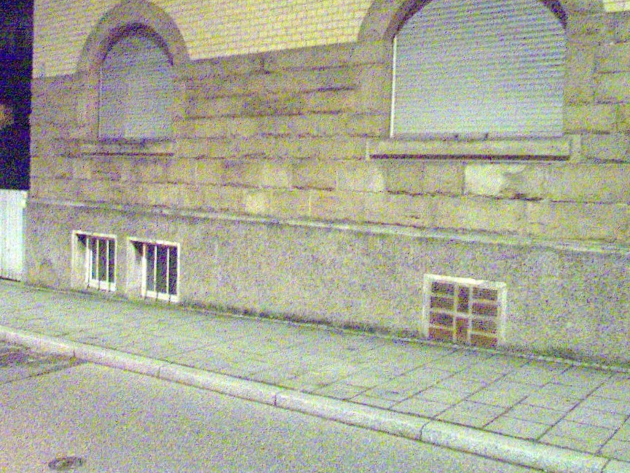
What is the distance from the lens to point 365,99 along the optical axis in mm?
7132

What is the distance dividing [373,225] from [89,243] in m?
4.68

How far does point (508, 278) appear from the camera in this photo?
20.8 ft

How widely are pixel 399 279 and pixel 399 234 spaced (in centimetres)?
42

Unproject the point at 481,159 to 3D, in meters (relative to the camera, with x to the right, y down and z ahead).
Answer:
(1.44, -0.67, 6.52)

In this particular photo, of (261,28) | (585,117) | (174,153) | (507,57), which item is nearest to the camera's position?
(585,117)

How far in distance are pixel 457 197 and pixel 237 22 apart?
128 inches

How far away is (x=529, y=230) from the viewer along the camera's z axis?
6.30 meters

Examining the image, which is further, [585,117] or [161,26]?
[161,26]

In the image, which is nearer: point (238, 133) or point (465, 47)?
point (465, 47)

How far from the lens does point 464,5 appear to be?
6781 millimetres

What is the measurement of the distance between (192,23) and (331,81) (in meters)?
2.16

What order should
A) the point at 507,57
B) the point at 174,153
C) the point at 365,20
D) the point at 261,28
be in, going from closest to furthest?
the point at 507,57
the point at 365,20
the point at 261,28
the point at 174,153

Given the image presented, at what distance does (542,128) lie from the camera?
6382mm

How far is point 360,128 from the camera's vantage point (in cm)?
715

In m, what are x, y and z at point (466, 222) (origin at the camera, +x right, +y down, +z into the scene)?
(1.32, -0.12, 6.59)

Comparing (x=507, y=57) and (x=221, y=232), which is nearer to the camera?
(x=507, y=57)

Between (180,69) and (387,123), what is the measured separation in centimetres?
285

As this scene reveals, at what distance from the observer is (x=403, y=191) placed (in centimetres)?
692

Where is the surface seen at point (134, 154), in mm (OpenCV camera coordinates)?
(-2345, -1023, 9181)

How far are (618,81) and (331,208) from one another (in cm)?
285

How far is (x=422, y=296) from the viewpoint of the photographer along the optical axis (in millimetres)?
6904

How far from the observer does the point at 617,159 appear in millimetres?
5838
